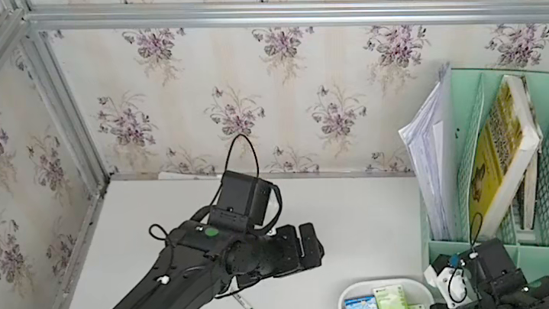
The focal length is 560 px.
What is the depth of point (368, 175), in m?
1.270
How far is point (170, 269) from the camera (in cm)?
56.8
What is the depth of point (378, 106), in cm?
114.5
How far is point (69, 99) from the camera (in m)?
1.093
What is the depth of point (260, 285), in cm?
84.2
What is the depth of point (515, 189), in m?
0.996
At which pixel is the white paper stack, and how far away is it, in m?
(428, 134), 0.893 m
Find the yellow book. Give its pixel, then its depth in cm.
(515, 133), 93.0 cm
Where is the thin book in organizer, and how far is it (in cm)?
(531, 179), 102.8 cm
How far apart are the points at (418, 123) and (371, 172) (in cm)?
37.7
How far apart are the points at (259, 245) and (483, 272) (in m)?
0.299
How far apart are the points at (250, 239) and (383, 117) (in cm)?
54.4
